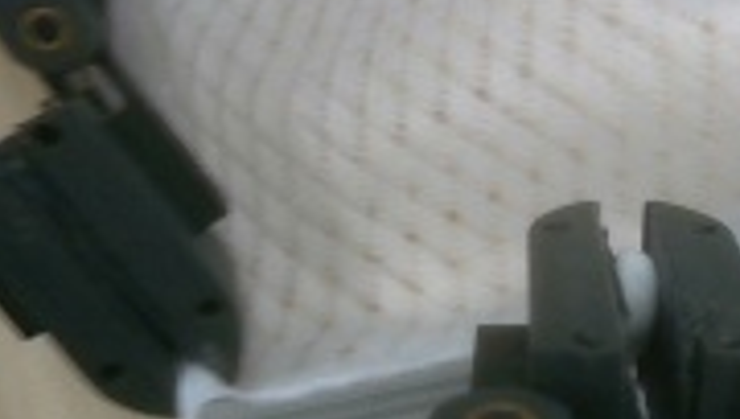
Prompt: the depth at pixel (606, 170)? Give it in millimeters. Leave out the unit.
Response: 134

Prompt: how far away is pixel (248, 84) from the camera in this shot
Give it in millimeters. Leave out the unit.
Response: 153

Prompt: Would you say pixel (589, 2) sits under 300 mm away from the camera?
Response: Yep

Prompt: What distance separates pixel (503, 34) from the camera? Give it in millimeters. Leave out the unit.
Response: 143

Prompt: In this image, which is closer: pixel (614, 59) or pixel (113, 182)?
Response: pixel (113, 182)

Prompt: Need depth of pixel (281, 22) from the camera. Give it in millimeters. Leave out the unit.
Response: 156

